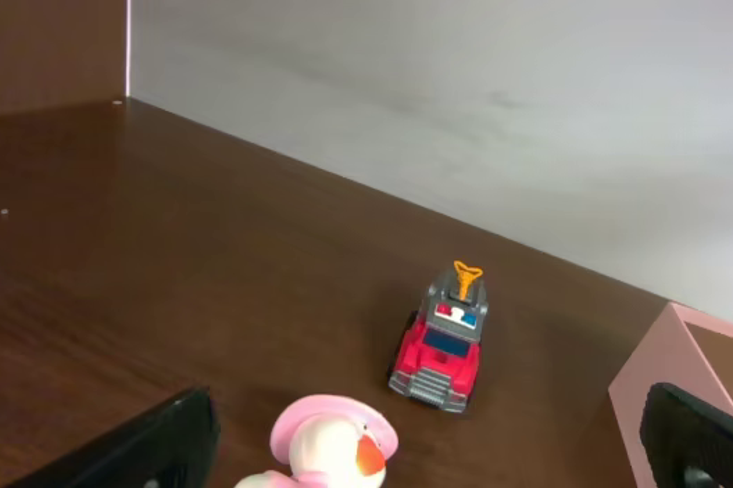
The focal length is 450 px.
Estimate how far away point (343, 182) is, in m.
0.63
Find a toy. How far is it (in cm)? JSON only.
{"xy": [433, 372], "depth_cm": 30.7}
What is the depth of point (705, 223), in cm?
57.6
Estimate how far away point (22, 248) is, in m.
0.34
